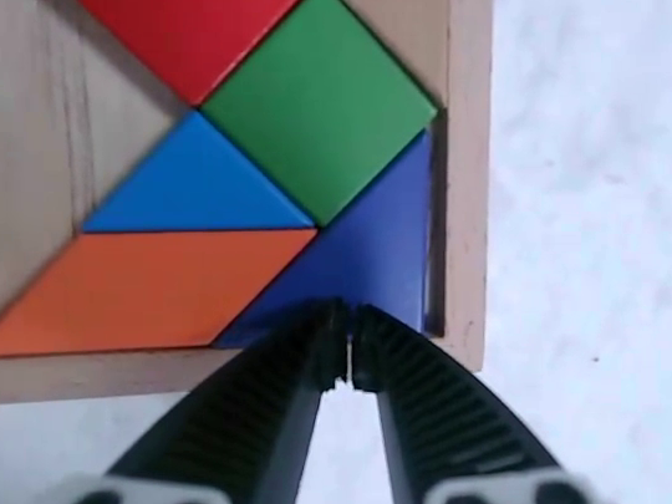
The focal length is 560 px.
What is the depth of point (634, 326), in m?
0.14
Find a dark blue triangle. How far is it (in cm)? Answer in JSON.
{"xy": [366, 258], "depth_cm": 12.2}
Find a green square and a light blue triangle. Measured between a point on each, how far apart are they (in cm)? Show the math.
Green square: at (319, 107), depth ≈ 11.3 cm
Light blue triangle: at (197, 183), depth ≈ 11.4 cm
Offset in the image plane ≈ 2.9 cm
Depth offset = 11.4 - 11.3 = 0.1 cm
Straight-line distance = √(offset in the image plane² + depth offset²) = √(2.9² + 0.1²) = 2.9 cm
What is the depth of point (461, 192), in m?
0.12
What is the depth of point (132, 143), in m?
0.12
